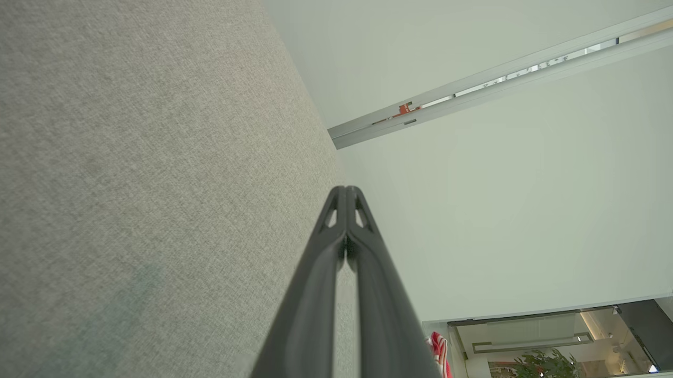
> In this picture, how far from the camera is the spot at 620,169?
Around 686 millimeters
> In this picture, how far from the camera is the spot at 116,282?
Around 125 millimeters
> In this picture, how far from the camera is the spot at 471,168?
Around 760 millimeters
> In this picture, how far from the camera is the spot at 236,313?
Around 182 millimeters
